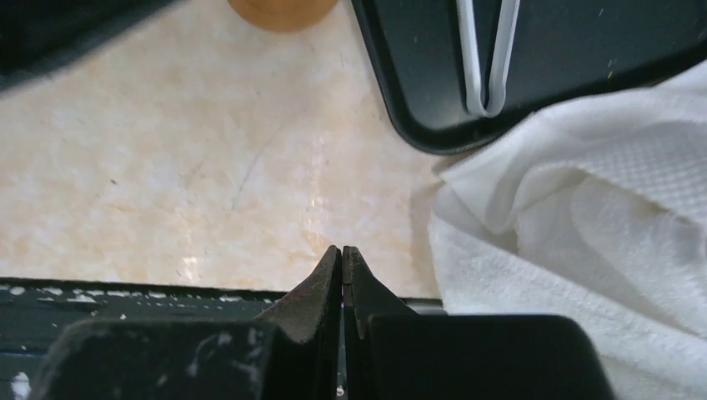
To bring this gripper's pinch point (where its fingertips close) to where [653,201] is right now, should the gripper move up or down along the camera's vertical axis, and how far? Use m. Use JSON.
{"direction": "up", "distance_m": 0.021}

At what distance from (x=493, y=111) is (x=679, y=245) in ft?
0.41

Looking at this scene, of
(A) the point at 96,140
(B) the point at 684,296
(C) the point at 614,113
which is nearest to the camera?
(B) the point at 684,296

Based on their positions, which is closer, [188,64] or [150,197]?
[188,64]

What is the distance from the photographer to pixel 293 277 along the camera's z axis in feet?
0.96

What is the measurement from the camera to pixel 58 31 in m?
0.08

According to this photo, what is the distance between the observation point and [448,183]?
0.861 ft

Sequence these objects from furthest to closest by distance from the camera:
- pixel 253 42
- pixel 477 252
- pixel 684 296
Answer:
pixel 253 42 > pixel 477 252 > pixel 684 296

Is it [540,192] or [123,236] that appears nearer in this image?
[540,192]

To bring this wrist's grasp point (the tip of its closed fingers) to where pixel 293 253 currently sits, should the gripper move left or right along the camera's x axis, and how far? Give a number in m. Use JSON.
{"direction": "left", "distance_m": 0.045}

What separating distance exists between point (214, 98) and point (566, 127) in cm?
24.5

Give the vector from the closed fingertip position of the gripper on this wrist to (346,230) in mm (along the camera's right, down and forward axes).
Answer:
(-2, 1, 133)

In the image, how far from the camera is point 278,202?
28.1 cm

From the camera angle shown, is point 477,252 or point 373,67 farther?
point 373,67

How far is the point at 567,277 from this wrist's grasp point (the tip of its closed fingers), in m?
0.12

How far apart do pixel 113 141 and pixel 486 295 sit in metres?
0.29

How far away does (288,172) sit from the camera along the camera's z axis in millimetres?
275

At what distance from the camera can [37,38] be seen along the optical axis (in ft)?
0.27

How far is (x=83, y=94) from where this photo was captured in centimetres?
27.3

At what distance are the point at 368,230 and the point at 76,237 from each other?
24.4 centimetres

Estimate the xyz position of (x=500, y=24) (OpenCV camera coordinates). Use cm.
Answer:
(9.3, -11.3, 22.7)

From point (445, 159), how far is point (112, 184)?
0.26 m

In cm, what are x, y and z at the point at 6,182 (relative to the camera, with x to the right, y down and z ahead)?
(-28.4, -1.7, 29.2)

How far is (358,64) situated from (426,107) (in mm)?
57

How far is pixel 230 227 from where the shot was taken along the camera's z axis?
28.7 centimetres

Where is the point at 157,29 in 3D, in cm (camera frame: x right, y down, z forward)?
(-14.3, -12.6, 26.0)

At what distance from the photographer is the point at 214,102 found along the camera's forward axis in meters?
0.27
